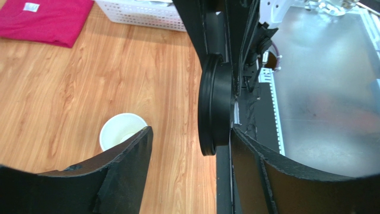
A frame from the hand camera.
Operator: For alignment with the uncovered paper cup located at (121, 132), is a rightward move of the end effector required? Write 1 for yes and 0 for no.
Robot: 0
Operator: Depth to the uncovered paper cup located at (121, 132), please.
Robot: It's 408 mm away.
